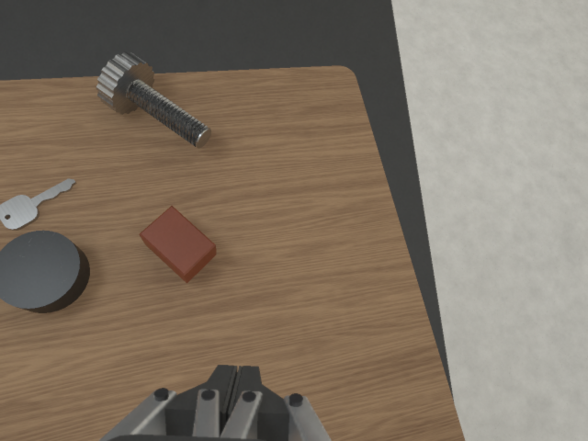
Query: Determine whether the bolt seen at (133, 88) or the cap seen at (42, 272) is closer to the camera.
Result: The cap
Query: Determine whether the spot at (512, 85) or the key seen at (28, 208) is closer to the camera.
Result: The key seen at (28, 208)
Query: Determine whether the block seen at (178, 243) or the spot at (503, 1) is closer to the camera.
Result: The block seen at (178, 243)
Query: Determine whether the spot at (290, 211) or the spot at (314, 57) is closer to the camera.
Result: The spot at (290, 211)
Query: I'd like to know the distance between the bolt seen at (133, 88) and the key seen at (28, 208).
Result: Approx. 12.2 centimeters
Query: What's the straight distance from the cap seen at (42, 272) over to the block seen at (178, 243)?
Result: Approx. 9.0 centimeters
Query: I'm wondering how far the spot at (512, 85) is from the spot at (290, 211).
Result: Approx. 174.5 centimeters
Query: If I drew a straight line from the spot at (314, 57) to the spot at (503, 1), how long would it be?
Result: Approx. 197.9 centimeters
